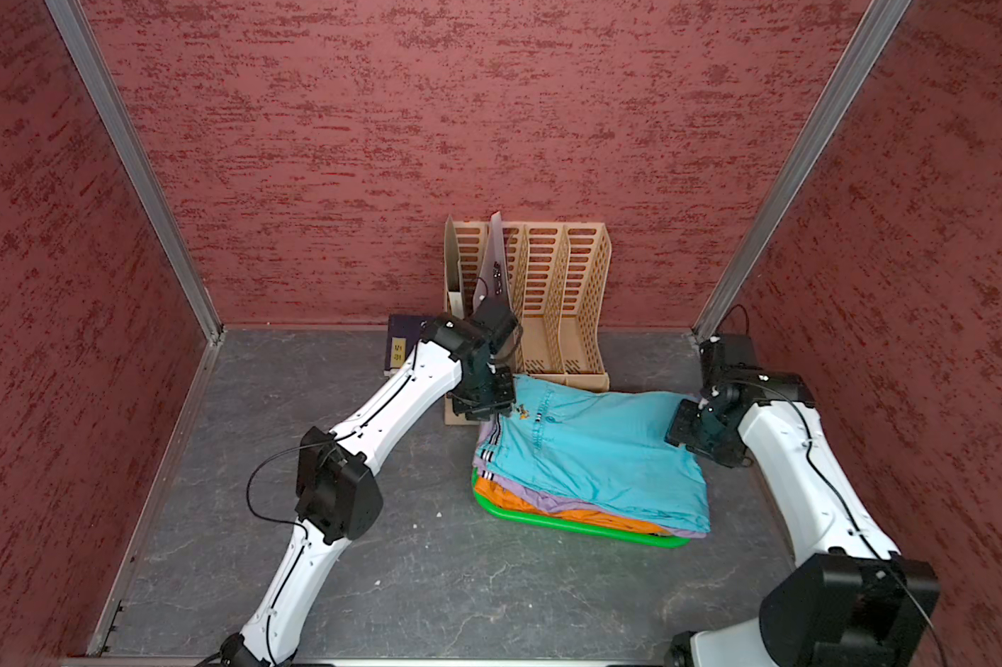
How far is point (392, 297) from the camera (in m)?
1.203
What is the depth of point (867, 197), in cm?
80.2
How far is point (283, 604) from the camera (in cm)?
63.3
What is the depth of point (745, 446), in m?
0.577
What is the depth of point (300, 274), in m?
1.150
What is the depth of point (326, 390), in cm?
112.1
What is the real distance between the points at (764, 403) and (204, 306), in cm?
111.0
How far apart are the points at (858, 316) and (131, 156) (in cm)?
125.3
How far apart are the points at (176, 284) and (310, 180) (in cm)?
39.4
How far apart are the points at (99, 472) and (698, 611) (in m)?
1.021
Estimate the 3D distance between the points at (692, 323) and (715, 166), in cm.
41.9
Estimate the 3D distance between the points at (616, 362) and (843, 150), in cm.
54.2
